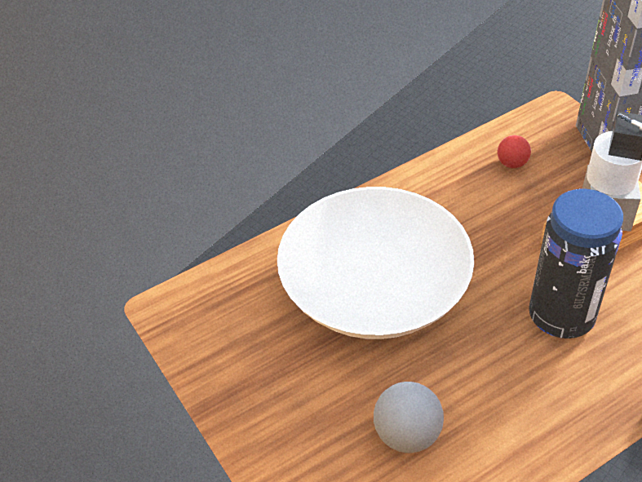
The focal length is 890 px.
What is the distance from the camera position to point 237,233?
0.908 meters

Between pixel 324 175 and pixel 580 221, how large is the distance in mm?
326

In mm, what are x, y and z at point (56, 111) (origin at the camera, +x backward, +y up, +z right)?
(-2412, 351, -715)

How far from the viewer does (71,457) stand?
1.703 metres

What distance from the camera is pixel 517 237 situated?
88.7 centimetres

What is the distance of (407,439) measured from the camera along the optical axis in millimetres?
698

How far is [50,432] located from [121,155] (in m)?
0.801

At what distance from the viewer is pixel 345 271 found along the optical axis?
862mm

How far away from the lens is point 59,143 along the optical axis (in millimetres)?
2323

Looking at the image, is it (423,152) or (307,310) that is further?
(423,152)

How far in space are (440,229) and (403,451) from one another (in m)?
0.233

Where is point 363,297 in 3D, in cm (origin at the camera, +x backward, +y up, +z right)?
(-84.0, -5.3, 4.0)

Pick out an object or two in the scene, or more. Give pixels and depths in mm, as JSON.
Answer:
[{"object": "ball", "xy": [514, 152], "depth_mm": 928}, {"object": "cylinder", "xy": [612, 169], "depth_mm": 797}, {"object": "block", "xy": [628, 138], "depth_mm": 778}]

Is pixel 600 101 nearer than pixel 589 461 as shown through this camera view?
No

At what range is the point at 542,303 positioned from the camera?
30.73 inches

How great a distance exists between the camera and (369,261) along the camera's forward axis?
86.9 cm

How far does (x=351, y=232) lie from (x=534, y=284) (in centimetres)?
18.8
